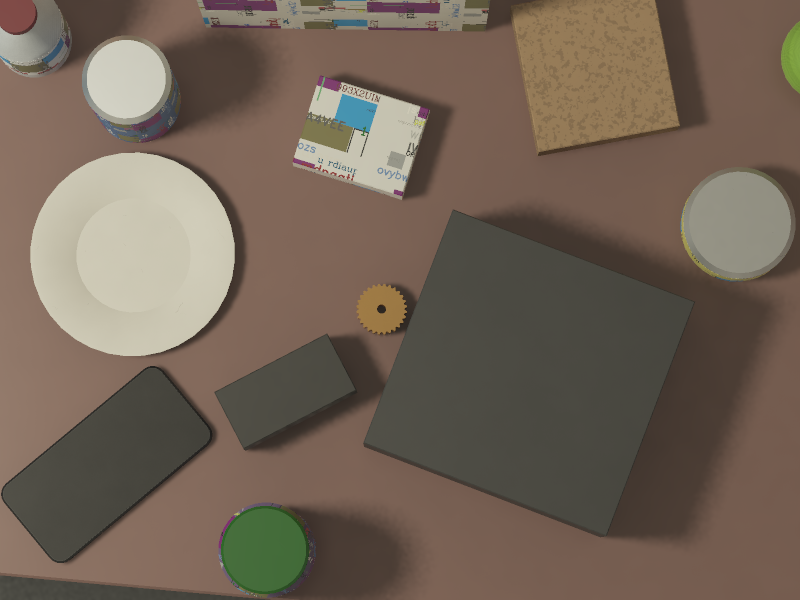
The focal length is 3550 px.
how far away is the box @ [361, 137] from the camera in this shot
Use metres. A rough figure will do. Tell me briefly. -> Estimated at 2.7 meters.
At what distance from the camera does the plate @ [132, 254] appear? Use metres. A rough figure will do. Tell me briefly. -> Looks like 2.7 meters.
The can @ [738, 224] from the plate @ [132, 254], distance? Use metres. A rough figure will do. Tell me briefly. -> Just about 0.5 meters.
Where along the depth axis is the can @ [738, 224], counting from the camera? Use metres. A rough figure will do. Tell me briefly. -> Around 2.7 meters.
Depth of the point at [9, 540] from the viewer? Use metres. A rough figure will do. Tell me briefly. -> Approximately 2.7 meters.
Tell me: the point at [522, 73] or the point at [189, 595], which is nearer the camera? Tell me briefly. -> It's the point at [522, 73].
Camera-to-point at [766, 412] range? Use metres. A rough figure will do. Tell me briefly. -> About 2.7 meters from the camera.
